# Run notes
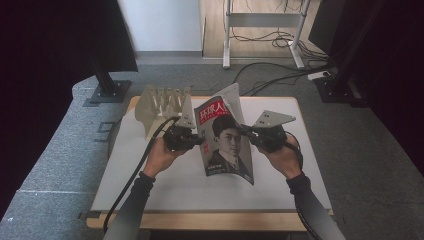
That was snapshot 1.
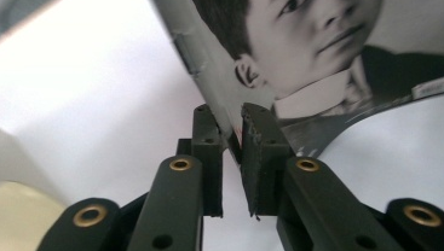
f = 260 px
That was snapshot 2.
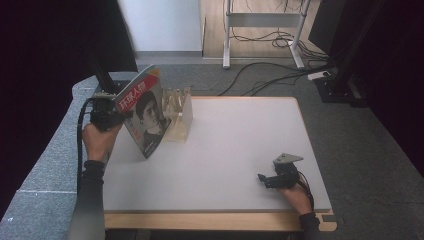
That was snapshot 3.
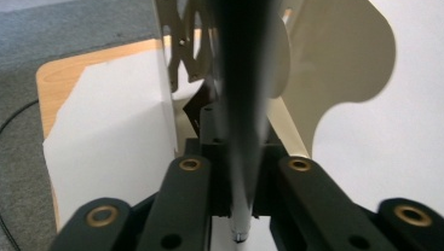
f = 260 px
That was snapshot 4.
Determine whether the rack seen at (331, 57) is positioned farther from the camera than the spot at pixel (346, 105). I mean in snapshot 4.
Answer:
No
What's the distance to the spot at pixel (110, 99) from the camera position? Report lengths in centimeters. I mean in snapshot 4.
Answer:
34.0 centimeters
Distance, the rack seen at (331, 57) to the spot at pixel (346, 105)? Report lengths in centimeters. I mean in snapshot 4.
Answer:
14.4 centimeters
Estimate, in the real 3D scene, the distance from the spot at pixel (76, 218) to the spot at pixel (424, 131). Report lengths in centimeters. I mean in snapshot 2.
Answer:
31.8 centimeters
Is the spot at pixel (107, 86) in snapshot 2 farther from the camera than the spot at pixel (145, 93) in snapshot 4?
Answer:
No
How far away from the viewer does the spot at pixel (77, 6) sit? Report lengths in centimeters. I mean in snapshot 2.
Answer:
35.1 centimeters
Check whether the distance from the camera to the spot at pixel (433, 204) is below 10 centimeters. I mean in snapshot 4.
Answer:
No
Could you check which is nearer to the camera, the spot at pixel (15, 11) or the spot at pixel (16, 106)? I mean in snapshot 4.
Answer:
The spot at pixel (16, 106)
